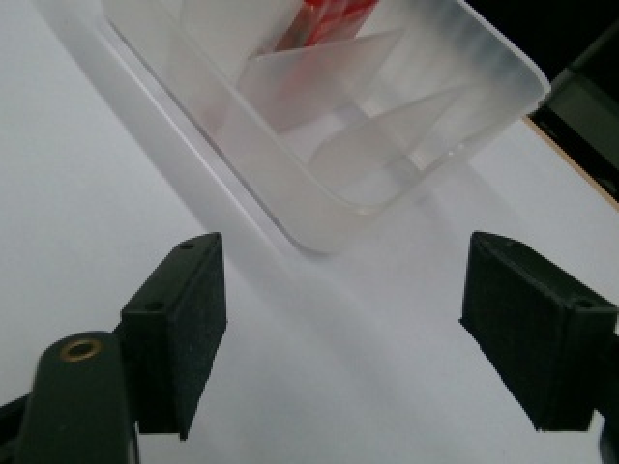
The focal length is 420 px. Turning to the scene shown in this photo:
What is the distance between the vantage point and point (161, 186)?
0.679 feet

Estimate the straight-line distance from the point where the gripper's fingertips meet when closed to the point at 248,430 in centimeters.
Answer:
9.3

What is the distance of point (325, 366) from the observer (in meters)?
0.190

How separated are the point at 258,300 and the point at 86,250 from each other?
76mm

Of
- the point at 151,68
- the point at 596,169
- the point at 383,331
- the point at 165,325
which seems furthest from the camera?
the point at 596,169

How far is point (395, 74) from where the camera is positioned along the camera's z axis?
282mm

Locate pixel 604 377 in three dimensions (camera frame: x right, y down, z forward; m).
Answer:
(0.049, 0.024, 0.069)

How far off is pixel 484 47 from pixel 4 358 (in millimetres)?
273

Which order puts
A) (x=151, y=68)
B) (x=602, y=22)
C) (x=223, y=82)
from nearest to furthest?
(x=223, y=82) < (x=151, y=68) < (x=602, y=22)

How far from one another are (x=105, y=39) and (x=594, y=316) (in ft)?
0.902

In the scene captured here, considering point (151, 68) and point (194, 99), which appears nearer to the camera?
point (194, 99)

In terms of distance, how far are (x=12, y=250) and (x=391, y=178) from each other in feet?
0.687

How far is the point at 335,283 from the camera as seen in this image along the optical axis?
0.217 m

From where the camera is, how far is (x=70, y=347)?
6.4 centimetres

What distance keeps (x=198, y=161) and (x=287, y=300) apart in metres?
0.089

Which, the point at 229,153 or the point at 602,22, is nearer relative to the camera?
the point at 229,153

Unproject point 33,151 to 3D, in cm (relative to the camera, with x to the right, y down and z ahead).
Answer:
(-12.6, -3.7, 19.0)

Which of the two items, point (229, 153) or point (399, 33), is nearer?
point (229, 153)

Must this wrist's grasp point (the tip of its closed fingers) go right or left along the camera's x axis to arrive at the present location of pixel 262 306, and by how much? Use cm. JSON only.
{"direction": "left", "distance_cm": 3.0}

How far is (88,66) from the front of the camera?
0.753 ft

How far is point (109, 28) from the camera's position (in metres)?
0.253

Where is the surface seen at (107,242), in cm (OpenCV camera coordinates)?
(-8.7, 0.5, 18.1)

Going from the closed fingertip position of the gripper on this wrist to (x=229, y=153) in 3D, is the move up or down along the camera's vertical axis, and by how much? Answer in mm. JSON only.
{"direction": "up", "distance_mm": 47}

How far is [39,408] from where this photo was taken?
0.053m

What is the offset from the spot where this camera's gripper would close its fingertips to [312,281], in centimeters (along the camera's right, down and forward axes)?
(-0.7, 1.8, 10.0)

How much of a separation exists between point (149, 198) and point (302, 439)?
12.8cm

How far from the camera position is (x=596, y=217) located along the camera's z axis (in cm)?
36.2
